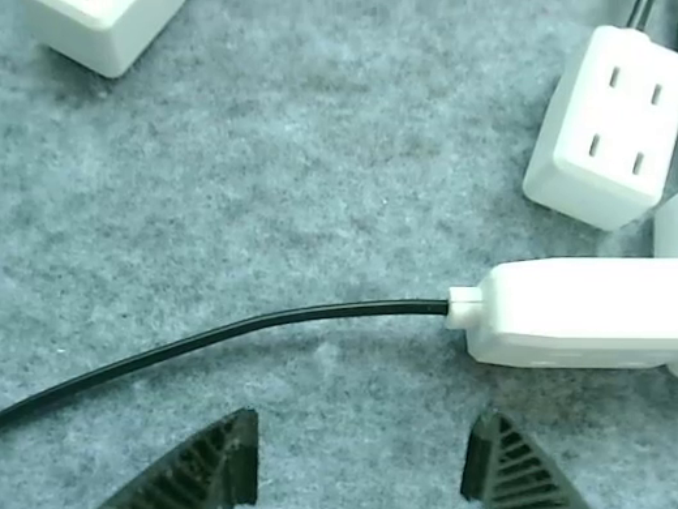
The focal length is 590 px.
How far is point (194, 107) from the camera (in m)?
0.17
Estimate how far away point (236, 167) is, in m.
0.16
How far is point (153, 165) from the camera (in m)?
0.16
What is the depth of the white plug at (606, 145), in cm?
16.0
